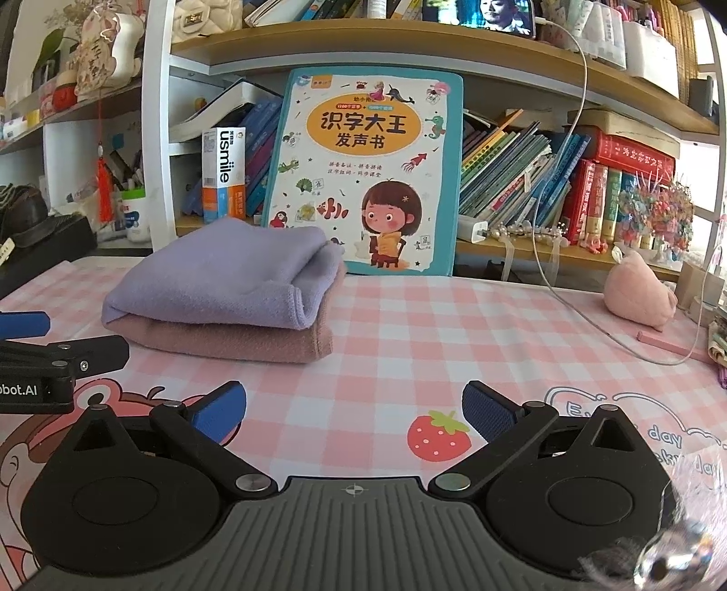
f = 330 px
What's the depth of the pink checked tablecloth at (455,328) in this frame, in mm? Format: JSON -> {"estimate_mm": 301}
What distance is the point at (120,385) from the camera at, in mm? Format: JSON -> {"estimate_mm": 204}
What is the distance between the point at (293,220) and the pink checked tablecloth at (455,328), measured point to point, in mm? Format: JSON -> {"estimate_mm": 240}
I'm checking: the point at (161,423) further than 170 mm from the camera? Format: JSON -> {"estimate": false}
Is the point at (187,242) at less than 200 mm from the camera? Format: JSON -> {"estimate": false}
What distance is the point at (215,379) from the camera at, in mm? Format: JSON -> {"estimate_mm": 222}
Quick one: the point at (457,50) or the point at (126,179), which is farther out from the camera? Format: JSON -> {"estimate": "point at (126,179)"}
